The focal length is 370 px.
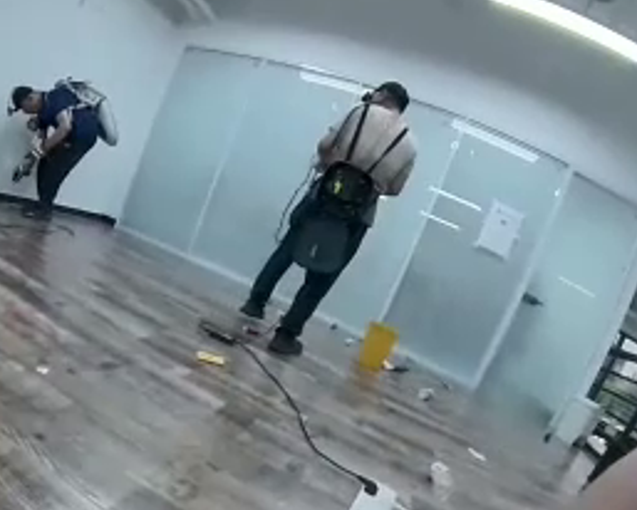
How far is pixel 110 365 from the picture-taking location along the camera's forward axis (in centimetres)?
95.2

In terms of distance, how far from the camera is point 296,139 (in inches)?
152.01

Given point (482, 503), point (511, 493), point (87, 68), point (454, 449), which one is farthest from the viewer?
point (87, 68)

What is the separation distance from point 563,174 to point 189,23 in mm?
4411

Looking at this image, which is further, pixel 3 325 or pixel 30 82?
pixel 30 82

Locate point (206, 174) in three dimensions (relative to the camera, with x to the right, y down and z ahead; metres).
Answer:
(-1.172, -0.893, 3.991)

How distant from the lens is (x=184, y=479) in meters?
0.623

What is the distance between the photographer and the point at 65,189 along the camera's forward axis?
3.529 m

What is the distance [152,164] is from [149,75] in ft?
3.468

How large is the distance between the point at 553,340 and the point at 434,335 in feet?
3.746

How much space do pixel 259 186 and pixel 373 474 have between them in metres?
3.284

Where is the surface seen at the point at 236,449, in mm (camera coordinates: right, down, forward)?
(-198, 472, 813)

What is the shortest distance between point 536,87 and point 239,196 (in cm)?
318.6

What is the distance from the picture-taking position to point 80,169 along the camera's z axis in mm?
3619

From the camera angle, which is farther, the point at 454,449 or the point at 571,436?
the point at 571,436

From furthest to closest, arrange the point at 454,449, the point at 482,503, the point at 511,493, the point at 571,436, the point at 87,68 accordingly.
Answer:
the point at 87,68 > the point at 571,436 > the point at 454,449 > the point at 511,493 > the point at 482,503

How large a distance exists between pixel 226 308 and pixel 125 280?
664mm

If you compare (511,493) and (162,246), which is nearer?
(511,493)

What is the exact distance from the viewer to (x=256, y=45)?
4.090m

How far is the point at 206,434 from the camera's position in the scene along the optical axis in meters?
0.827

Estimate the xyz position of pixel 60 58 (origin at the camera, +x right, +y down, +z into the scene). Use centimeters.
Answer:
(-232.9, -200.3, 304.6)

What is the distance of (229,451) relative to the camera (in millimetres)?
793

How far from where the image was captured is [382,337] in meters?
2.476
